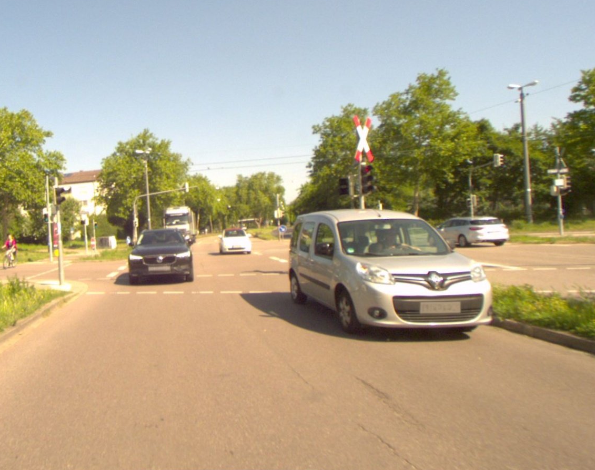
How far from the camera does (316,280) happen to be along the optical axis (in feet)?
27.2

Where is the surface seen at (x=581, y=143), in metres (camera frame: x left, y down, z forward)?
(-22.26, -7.72, 49.35)

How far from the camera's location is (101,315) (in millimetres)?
8915

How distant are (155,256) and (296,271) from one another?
5228 mm

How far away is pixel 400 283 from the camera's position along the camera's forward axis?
7.56 metres

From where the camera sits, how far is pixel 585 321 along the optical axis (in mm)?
7045

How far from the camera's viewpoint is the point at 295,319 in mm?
8571

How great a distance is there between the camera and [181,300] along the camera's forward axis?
10.5m

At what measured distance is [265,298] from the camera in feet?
35.9

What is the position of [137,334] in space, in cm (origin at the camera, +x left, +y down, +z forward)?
(260, 162, 736)

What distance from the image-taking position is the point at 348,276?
782 centimetres

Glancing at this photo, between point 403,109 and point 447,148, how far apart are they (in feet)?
21.4

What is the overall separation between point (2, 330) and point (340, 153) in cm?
5260

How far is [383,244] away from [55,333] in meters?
6.28

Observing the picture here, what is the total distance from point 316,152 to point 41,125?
1265 inches

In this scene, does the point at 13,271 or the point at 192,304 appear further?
the point at 13,271

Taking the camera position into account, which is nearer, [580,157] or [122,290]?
[122,290]

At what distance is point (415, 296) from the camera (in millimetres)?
7575

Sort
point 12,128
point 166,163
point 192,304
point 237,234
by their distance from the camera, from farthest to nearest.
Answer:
1. point 166,163
2. point 12,128
3. point 237,234
4. point 192,304

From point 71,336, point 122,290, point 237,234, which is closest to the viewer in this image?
point 71,336

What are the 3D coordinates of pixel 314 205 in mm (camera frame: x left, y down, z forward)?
(-1452, -4170, 72518)

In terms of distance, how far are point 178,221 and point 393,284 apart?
40.3 m

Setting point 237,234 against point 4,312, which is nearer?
point 4,312
